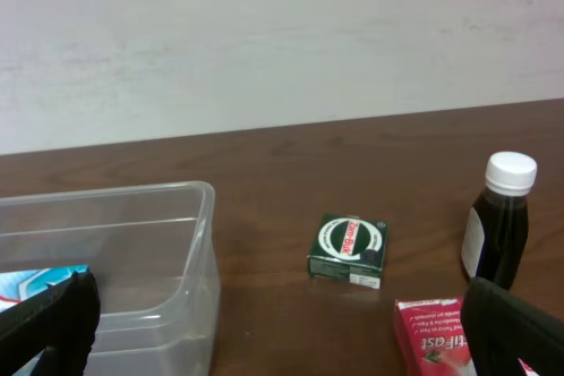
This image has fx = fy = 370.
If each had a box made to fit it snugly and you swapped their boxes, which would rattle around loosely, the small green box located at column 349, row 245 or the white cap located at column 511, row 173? the white cap
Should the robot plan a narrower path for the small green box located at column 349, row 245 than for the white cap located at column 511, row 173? no
